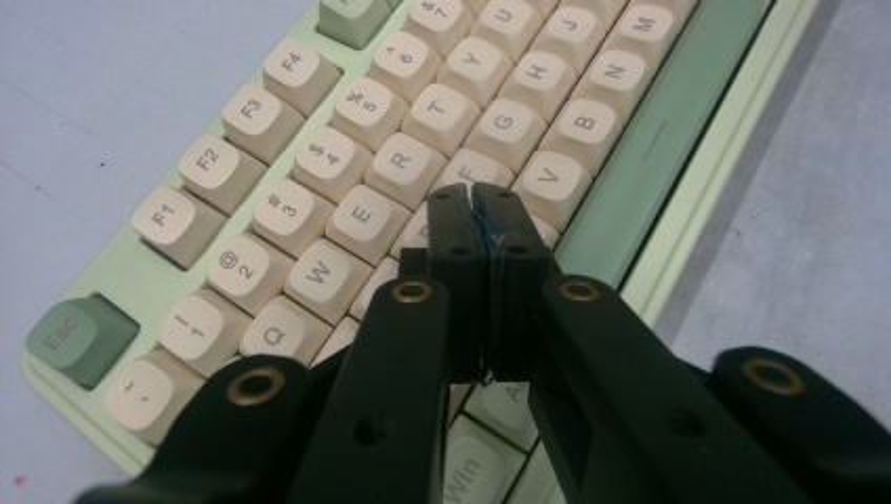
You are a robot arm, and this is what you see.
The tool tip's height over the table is 37 mm.
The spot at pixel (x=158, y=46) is 0 mm above the table.
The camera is 135 mm above the table.
